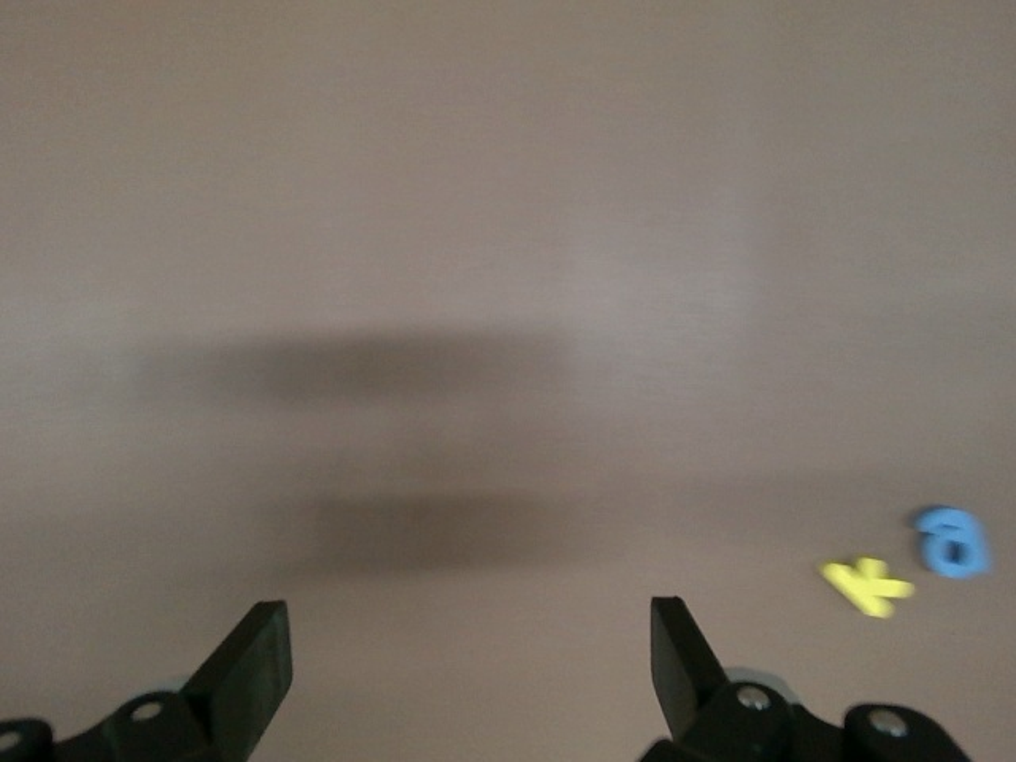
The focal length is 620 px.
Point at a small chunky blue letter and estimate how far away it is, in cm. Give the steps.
Position in the image: (951, 538)
Edges: (944, 507), (960, 578)
Apparent size = sqrt((960 - 944)^2 + (578 - 507)^2) = 73 px
True size ≈ 3.5 cm
Distance = focal length * true size / apparent size = 620 * 3.5 / 73 = 29.7 cm
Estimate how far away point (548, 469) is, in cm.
28.6
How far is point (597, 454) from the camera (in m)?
0.29
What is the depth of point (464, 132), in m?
0.28
